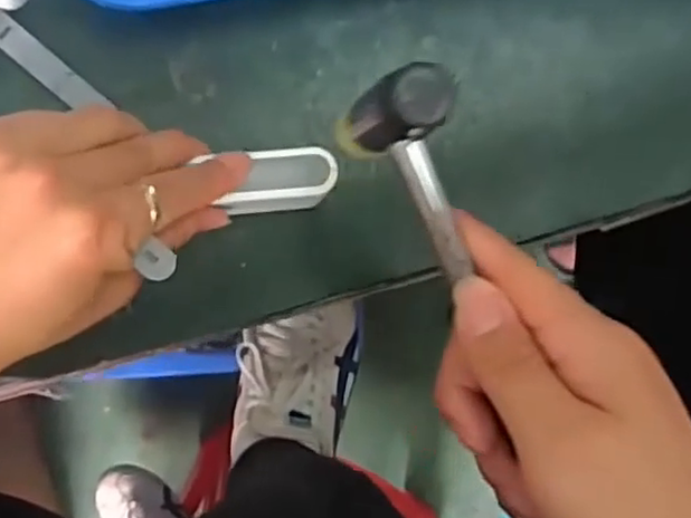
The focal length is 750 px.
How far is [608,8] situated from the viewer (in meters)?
0.402

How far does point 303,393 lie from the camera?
644 millimetres

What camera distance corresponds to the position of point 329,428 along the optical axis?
2.148 ft

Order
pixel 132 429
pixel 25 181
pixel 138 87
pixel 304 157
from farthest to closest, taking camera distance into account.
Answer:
pixel 132 429, pixel 138 87, pixel 304 157, pixel 25 181

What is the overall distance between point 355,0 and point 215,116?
9.4cm

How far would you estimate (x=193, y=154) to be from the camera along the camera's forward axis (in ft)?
1.081

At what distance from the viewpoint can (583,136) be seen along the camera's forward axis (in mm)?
394

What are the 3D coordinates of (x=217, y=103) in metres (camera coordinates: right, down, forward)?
(-0.067, -0.080, 0.380)

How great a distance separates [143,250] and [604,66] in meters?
0.253

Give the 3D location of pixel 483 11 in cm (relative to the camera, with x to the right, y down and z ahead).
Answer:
(6.8, -12.6, 39.5)

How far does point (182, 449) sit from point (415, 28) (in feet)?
2.949

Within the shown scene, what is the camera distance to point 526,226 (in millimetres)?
389

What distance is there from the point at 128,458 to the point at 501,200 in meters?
0.901

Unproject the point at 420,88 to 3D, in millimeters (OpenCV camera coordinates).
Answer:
(23, -55, 249)

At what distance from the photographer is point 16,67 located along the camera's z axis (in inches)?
14.64

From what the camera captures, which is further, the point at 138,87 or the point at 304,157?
the point at 138,87

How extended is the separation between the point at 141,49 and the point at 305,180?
121mm

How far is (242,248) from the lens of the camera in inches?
14.72

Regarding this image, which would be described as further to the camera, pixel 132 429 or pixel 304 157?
pixel 132 429

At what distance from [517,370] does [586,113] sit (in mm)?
187

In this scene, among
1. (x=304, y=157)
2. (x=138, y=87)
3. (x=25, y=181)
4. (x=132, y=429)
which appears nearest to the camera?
(x=25, y=181)

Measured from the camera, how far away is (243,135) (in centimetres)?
38.7
